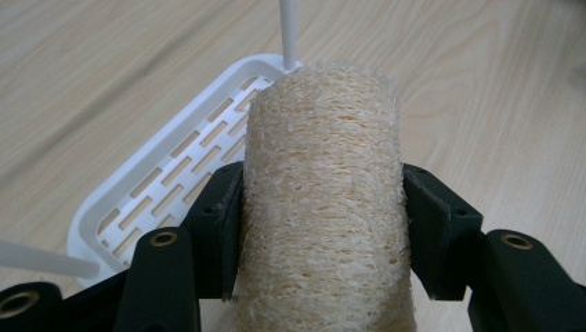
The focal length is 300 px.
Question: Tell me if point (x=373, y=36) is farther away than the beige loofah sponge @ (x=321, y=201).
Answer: Yes.

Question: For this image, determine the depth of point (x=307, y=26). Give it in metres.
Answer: 0.229

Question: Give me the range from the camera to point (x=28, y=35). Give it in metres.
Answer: 0.230

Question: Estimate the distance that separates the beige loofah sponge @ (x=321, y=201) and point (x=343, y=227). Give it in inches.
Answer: 0.3

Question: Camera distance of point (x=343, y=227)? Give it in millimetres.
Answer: 59

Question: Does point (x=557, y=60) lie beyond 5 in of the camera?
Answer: Yes.

